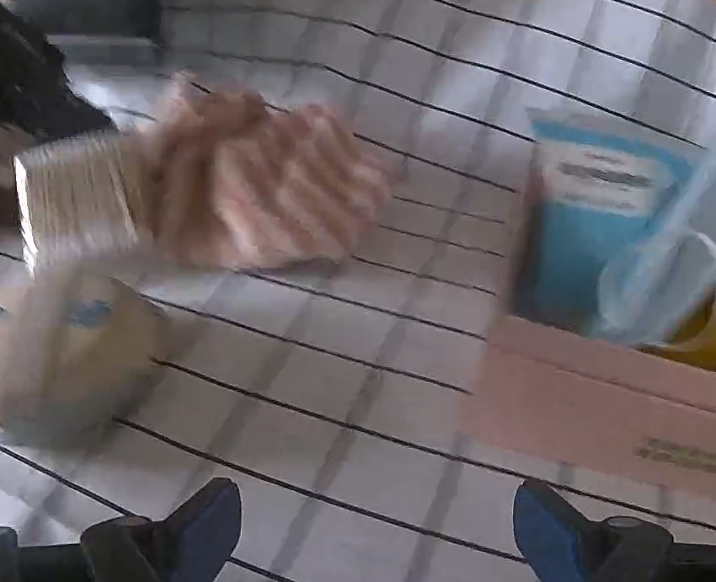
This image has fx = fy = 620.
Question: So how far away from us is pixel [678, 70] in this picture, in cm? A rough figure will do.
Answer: About 38 cm

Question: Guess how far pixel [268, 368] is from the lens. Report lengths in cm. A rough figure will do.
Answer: About 30 cm

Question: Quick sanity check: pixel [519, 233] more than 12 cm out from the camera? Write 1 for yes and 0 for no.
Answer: 1

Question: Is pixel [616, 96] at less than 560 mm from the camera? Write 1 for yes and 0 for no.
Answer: 1

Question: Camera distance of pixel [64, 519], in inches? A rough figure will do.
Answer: About 9 in

